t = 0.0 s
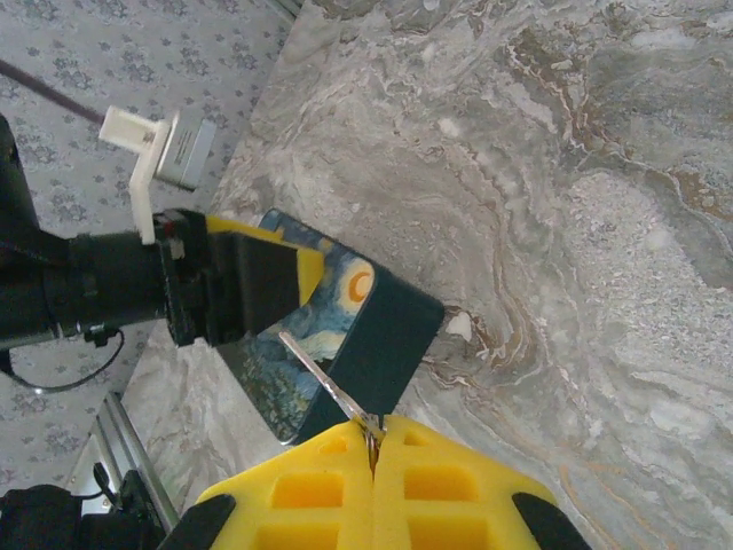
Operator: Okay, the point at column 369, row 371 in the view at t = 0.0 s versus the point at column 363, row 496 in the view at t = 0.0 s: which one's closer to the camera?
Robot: point at column 363, row 496 in the view at t = 0.0 s
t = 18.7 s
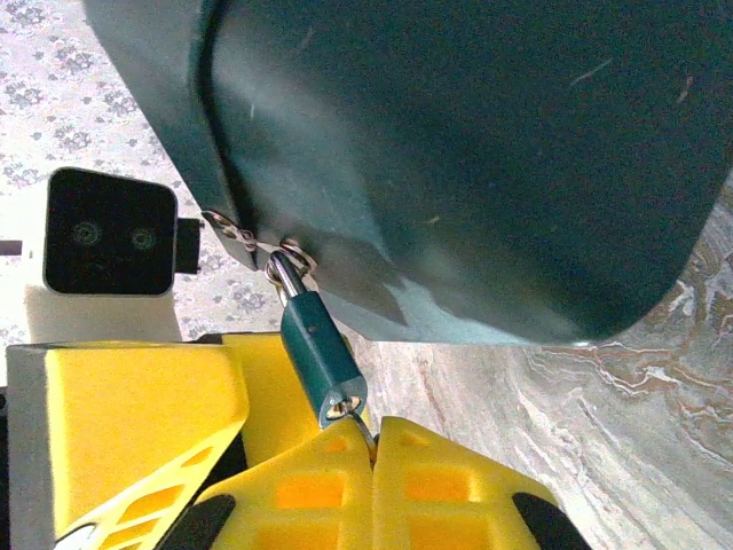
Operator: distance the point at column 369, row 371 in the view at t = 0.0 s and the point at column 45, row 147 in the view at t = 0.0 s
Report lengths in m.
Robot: 0.603
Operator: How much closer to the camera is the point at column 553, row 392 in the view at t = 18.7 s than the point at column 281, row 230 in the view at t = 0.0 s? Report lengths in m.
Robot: 0.187
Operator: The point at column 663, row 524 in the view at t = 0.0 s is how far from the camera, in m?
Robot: 0.197
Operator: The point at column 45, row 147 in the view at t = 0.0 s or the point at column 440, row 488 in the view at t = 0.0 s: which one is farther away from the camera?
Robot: point at column 45, row 147 in the view at t = 0.0 s
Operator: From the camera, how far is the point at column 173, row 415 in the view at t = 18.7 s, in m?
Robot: 0.082
